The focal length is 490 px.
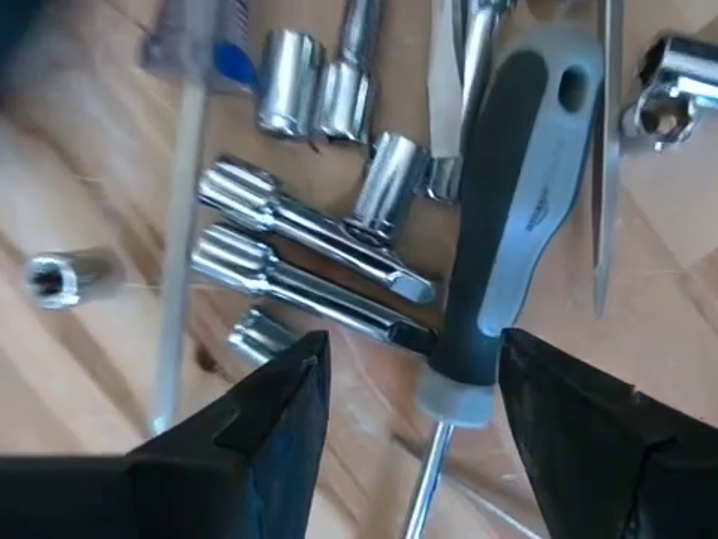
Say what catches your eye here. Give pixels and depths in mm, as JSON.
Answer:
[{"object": "grey-handled screwdriver", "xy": [497, 240], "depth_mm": 117}, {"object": "chrome sockets", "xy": [290, 84], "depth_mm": 128}]

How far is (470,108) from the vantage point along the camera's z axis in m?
0.125

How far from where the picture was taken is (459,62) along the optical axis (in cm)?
12.5

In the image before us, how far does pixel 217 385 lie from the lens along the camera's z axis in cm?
15.5

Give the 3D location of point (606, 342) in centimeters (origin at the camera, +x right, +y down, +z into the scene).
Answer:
(7.4, 2.2, 14.3)

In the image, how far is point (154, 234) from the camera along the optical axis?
152mm

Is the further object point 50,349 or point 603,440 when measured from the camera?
point 50,349

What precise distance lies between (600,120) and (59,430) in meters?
0.191

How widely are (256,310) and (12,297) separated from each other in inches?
3.25

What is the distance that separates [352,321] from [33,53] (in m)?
0.126

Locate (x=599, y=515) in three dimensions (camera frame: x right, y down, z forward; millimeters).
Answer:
(36, 37, 72)

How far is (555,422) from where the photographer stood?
0.276 feet

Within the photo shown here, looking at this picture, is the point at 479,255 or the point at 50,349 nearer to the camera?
the point at 479,255

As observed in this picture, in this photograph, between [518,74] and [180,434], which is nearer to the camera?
[180,434]

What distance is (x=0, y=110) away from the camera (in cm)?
15.2

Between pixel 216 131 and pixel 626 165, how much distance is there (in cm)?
12.1

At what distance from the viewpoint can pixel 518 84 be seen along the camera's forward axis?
4.47 inches

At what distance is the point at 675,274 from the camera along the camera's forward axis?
0.139 metres
